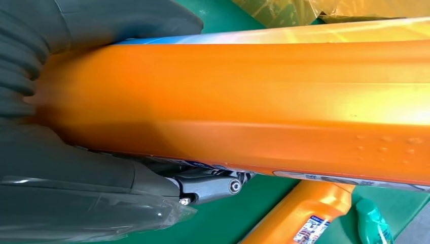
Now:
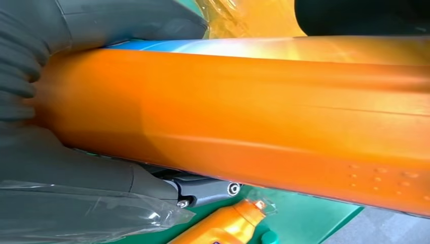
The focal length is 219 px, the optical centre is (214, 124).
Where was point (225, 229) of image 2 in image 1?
[318, 200]
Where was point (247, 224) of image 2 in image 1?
[342, 191]
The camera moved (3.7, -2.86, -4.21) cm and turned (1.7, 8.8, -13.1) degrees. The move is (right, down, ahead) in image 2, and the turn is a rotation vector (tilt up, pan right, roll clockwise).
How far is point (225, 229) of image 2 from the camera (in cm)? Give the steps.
Match in image 1: (318, 200)
Lens distortion: small
With the camera's turn undone = (318, 200) rotated by (-1.7, -8.8, 13.1) degrees = (261, 220)
Disparity in x = 261 − 225 = 36 px
Pixels from centre = 261 − 214 = 47 px
Depth = (focal length × move right − pixels from centre × move ahead) / disparity = (219 × 3.7 − 47 × (-4.21)) / 36 = (810.3 − (-197.87)) / 36 = 1008.17 / 36 = 28.0 cm
